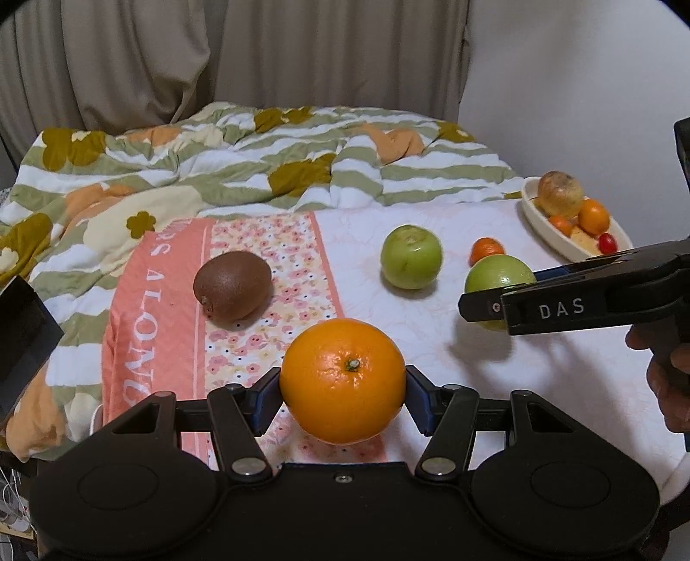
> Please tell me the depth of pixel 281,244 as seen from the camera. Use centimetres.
29.7 centimetres
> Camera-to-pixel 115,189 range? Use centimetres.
62.2 centimetres
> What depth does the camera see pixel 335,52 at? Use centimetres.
103.9 centimetres
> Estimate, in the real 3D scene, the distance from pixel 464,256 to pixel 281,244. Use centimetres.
18.1 centimetres
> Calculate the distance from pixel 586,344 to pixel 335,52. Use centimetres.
135.6 centimetres
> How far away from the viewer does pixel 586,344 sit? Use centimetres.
24.4 centimetres
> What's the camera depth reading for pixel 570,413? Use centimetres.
19.8 centimetres
